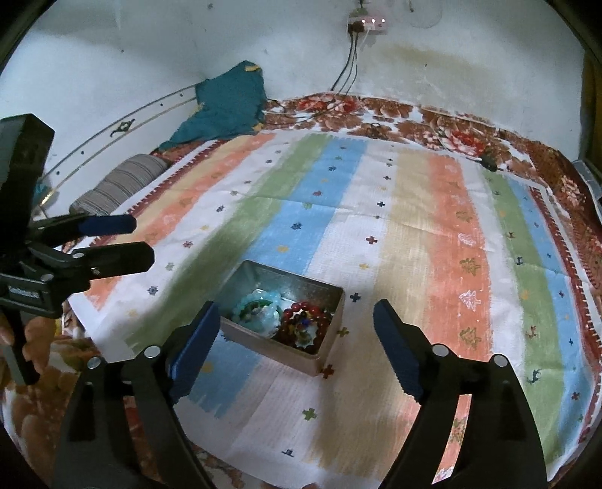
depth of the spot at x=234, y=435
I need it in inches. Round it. About 7 in.
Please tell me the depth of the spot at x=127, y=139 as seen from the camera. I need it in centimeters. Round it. About 76 cm.
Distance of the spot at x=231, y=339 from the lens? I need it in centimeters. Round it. About 28 cm.
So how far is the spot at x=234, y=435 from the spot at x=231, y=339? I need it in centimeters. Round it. About 13 cm.
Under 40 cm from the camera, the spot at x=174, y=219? No.
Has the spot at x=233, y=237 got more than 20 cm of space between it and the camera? Yes.
